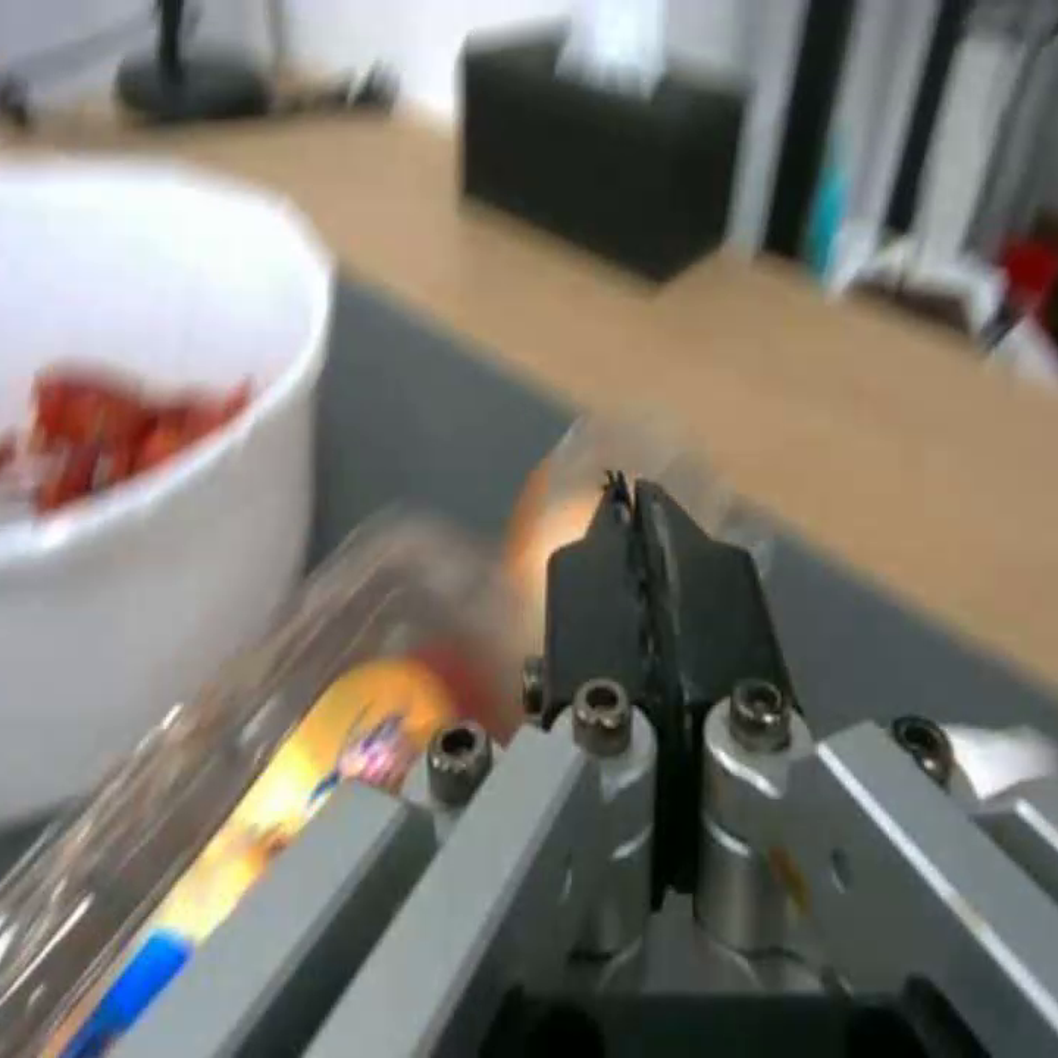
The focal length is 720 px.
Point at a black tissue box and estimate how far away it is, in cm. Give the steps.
Position in the image: (588, 156)
Edge pixels: (460, 116), (731, 192)
Apparent size = sqrt((731 - 460)^2 + (192 - 116)^2) = 281 px
Physical size ≈ 22.8 cm
Distance = focal length * physical size / apparent size = 720 * 22.8 / 281 = 58.4 cm
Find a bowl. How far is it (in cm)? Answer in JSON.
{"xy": [72, 487], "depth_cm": 28.6}
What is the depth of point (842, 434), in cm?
42.6
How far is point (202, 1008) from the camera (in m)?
0.056
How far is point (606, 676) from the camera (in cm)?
10.2
